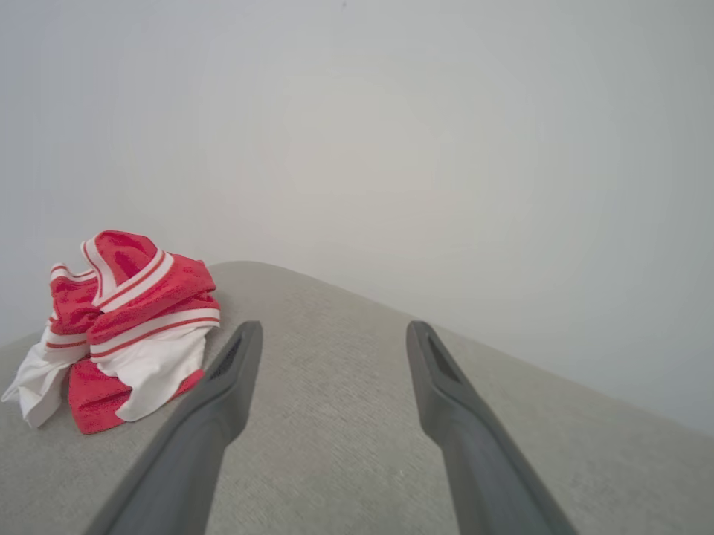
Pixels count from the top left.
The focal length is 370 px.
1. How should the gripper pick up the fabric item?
Pinch a raised fold near the top of the bundle and lift it slowly straight up.
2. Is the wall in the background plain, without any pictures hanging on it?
Yes, it's plain
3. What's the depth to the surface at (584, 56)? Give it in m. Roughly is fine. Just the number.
0.38
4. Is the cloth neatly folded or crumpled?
Crumpled in a heap
